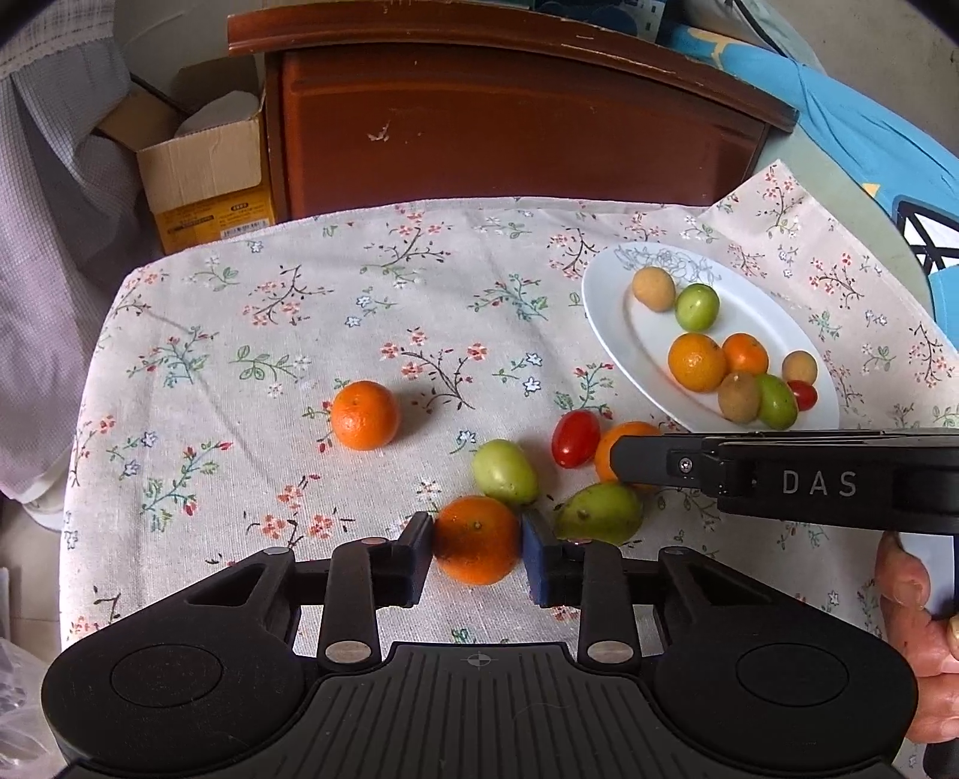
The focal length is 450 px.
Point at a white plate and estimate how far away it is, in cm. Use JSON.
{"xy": [637, 336], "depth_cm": 25.7}
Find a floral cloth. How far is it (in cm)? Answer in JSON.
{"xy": [208, 455], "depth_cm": 17.8}
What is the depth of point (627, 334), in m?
0.253
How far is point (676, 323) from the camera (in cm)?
27.5
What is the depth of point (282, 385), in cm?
20.8
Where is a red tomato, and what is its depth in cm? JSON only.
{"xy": [577, 431], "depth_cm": 19.6}
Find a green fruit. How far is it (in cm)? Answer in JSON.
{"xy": [607, 509], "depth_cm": 16.5}
